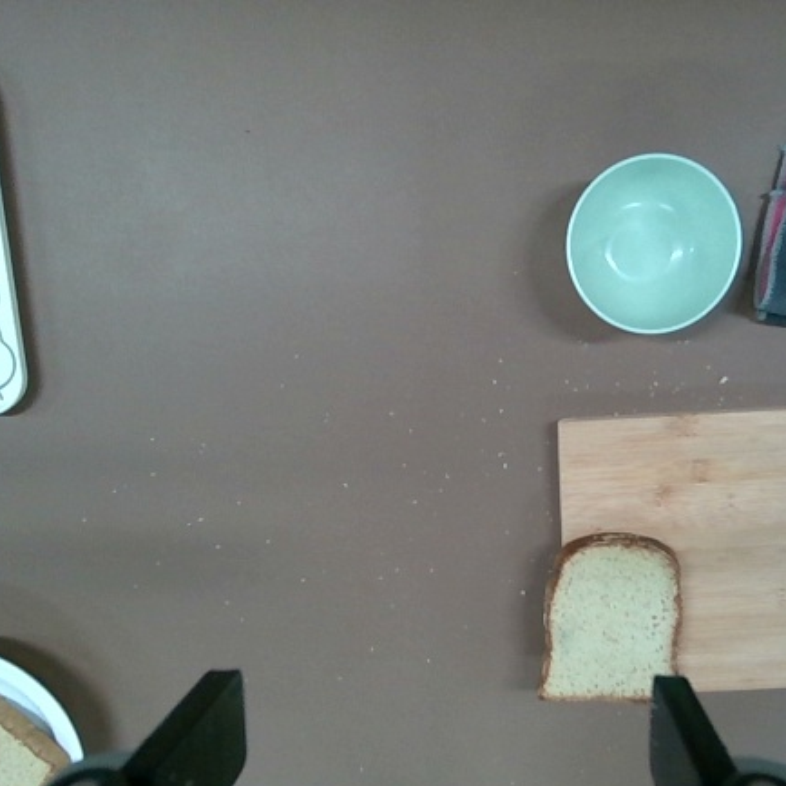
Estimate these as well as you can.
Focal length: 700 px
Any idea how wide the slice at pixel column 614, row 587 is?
0.107 m.
